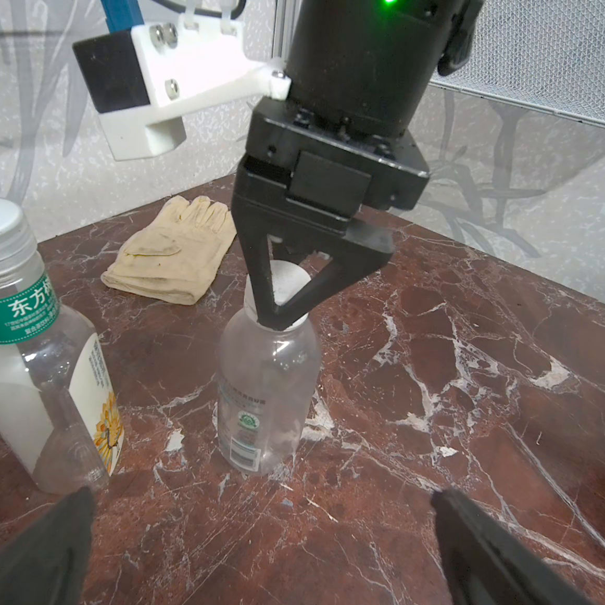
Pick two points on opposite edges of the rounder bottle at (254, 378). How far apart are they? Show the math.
True size ≈ 6.8 cm
Edge pixels: (219, 368), (312, 395)
Size in the image = √((312 - 219)² + (395 - 368)²) = 97 px
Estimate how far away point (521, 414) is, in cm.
36.1
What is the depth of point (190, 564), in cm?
24.5
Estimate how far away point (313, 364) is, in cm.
23.2
